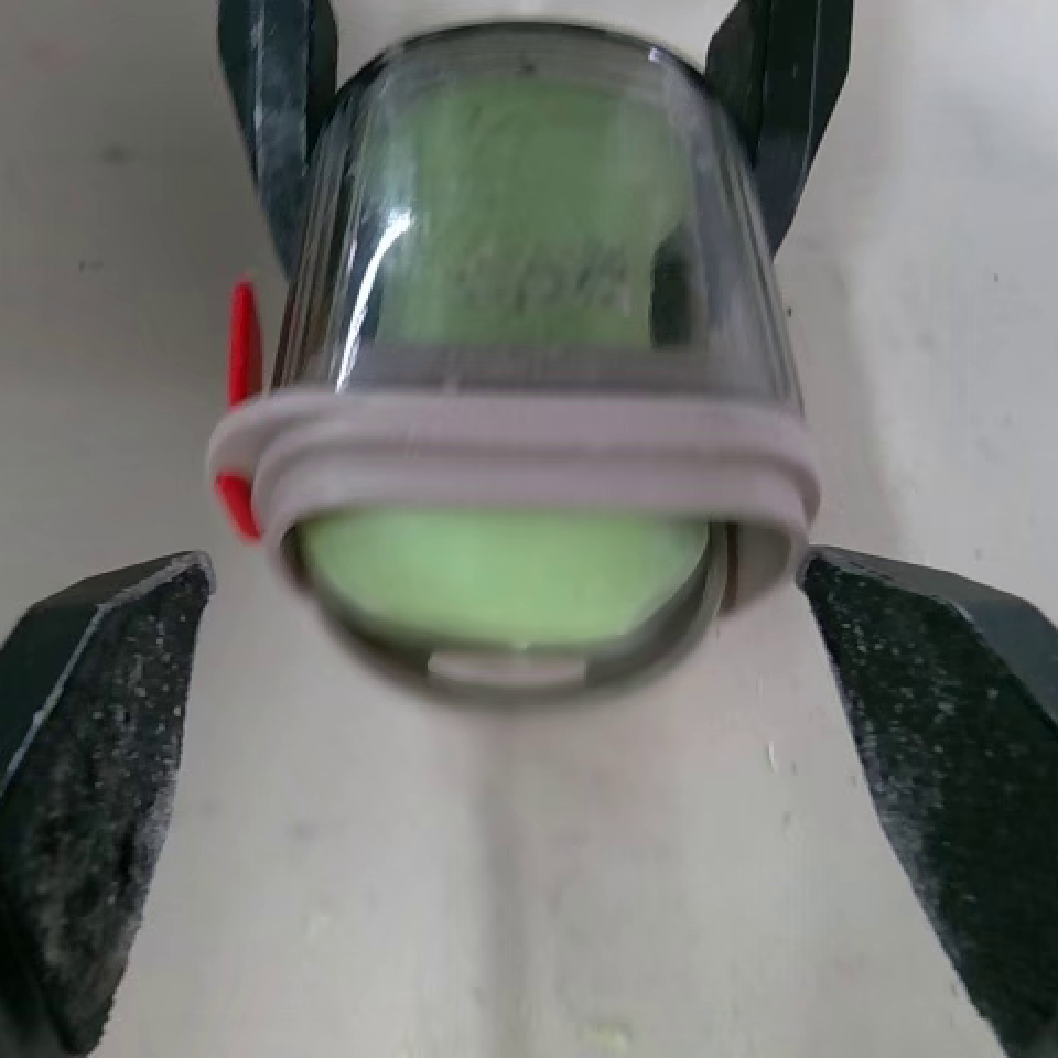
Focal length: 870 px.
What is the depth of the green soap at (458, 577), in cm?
9.6
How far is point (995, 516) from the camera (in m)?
0.151
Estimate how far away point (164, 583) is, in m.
0.091
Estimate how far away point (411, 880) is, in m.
0.129
